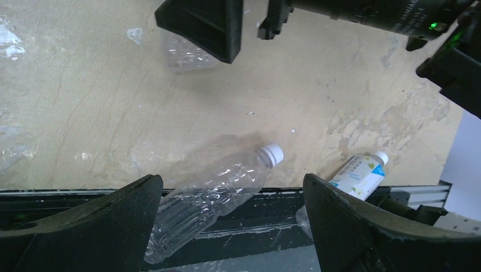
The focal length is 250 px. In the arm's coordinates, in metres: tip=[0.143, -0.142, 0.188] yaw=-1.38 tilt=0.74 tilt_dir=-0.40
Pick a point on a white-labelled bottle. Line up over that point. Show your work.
White-labelled bottle: at (357, 173)
Spot straight below the gripper: (171, 125)
Error right in the picture ≈ 0.299 m
Error up in the picture ≈ -0.101 m
Picture right, in the arm's axes = (cos(yaw), sin(yaw)) = (cos(-1.38), sin(-1.38)) = (0.190, -0.982)
Picture up, in the arm's axes = (-sin(yaw), cos(yaw)) = (0.982, 0.190)
Move = error right × picture right + error up × picture up = 0.299 × (0.190, -0.982) + (-0.101) × (0.982, 0.190) = (-0.042, -0.313) m
Goal = tip + move = (0.143, -0.142) + (-0.042, -0.313) = (0.101, -0.455) m
Distance to move = √((-0.042)² + (-0.313)²) = 0.316 m
Lined up before moving (within 0.02 m)? 0.316 ≥ 0.02, so no
